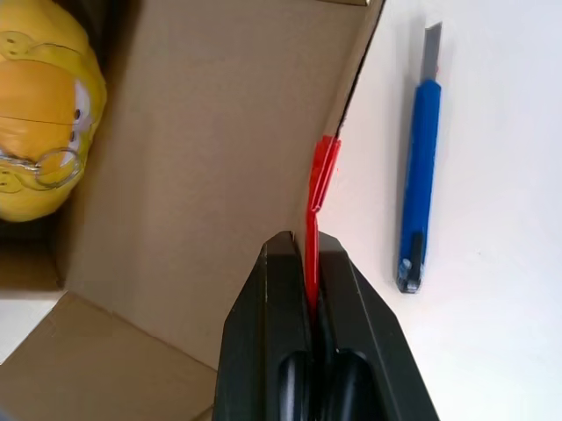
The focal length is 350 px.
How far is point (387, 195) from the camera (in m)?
0.21
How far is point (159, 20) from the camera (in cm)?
16.2
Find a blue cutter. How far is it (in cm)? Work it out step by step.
Location: (419, 167)
Edges: (408, 292), (435, 25)
Apparent size = √((435 − 408)² + (292 − 25)²) = 268 px
Actual size ≈ 16.4 cm
Distance from the camera = focal length × actual size / apparent size = 350 × 16.4 / 268 = 21.4 cm
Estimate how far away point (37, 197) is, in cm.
14.8
